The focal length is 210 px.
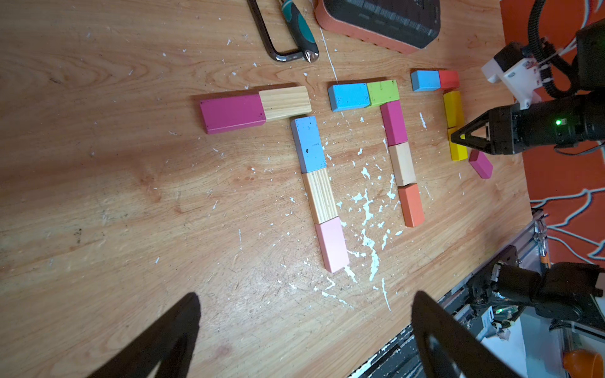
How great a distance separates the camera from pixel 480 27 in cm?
46.8

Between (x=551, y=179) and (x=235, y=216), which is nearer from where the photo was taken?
(x=235, y=216)

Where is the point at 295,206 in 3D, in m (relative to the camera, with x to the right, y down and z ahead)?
(-0.012, 0.027, 0.256)

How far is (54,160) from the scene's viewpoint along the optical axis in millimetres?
166

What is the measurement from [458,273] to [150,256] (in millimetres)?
485

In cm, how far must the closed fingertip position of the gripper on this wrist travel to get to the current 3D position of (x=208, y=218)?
15.4

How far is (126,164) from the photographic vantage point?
0.18 m

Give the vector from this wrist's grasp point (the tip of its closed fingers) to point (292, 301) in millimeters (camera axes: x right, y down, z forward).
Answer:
(-15, 81, 155)

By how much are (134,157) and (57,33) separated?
4.07 inches

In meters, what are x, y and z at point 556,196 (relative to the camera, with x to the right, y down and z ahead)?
(0.673, 0.035, 0.566)

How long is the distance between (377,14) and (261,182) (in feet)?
0.78

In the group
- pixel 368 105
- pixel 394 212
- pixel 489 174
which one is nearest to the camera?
pixel 368 105

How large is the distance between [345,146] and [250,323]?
9.07 inches

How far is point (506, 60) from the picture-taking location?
321 millimetres

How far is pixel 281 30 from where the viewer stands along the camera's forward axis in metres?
0.26

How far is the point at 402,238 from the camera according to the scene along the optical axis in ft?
1.10

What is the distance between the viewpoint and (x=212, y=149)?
0.712 ft

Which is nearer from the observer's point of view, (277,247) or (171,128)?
(171,128)

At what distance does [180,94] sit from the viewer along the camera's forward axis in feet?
0.68

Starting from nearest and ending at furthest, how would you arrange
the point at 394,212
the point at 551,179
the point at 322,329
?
the point at 322,329 → the point at 394,212 → the point at 551,179

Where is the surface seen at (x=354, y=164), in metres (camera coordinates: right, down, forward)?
(0.068, -0.025, 0.297)

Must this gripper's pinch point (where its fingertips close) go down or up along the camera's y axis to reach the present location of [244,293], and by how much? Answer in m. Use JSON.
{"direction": "down", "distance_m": 0.060}

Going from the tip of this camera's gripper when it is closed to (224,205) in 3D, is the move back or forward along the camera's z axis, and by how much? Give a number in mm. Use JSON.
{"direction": "forward", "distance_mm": 125}

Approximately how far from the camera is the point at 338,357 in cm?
27.7

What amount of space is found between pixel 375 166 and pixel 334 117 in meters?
0.09

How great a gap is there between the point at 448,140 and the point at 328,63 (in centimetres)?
27.5

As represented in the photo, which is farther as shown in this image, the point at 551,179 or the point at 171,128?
the point at 551,179
